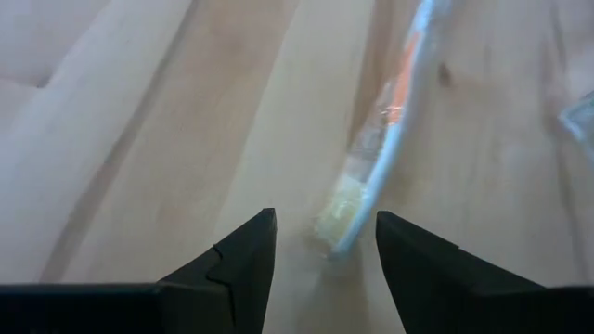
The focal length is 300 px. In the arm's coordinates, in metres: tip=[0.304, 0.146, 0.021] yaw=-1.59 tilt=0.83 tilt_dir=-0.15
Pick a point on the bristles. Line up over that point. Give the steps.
Bristles: pixel (341, 212)
Where the gripper would land: (320, 232)
Offset right in the image ≈ 0.009 m
Offset up in the image ≈ 0.008 m
Image right, in the arm's axes = (cos(yaw), sin(yaw)) = (cos(-1.59), sin(-1.59)) = (-0.019, -1.000)
Image up, in the arm's axes = (-sin(yaw), cos(yaw)) = (1.000, -0.019)
Move = offset right × image right + offset up × image up = 0.009 × (-0.019, -1.000) + 0.008 × (1.000, -0.019) = (0.008, -0.009) m
Target = tip + move = (0.304, 0.146) + (0.008, -0.009) = (0.312, 0.137) m
Distance to move = √(0.008² + (-0.009)²) = 0.012 m
Already lined up (within 0.02 m)? 0.012 < 0.02, so yes
